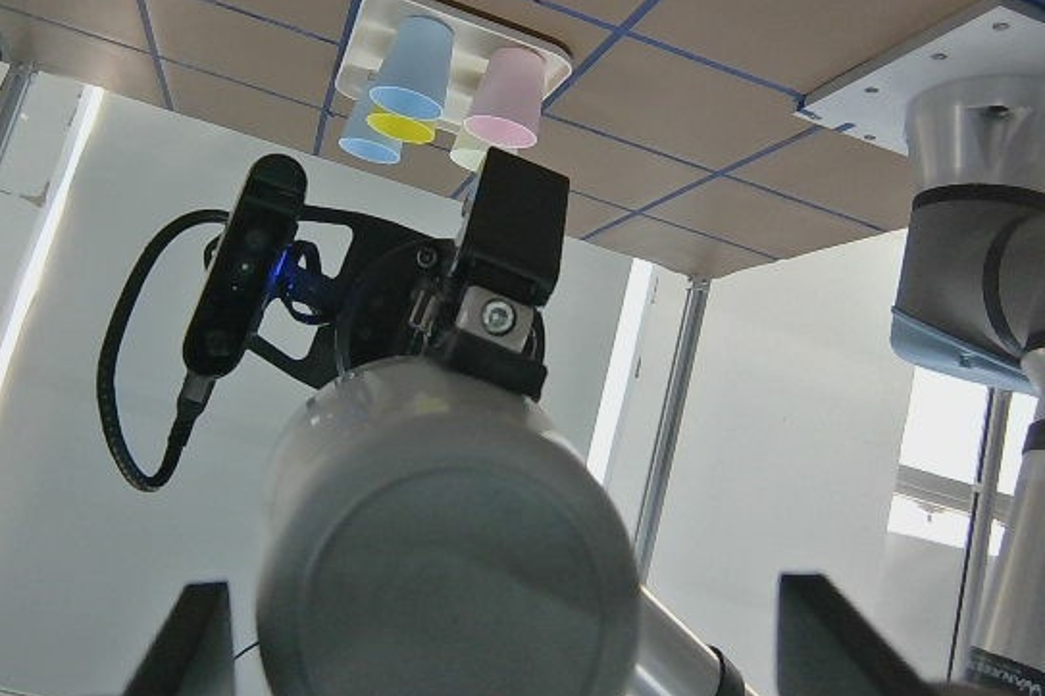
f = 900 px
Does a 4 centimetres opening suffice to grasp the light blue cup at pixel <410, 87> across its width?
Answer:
No.
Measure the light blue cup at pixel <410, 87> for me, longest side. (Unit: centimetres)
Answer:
Approximately 9.6 centimetres.
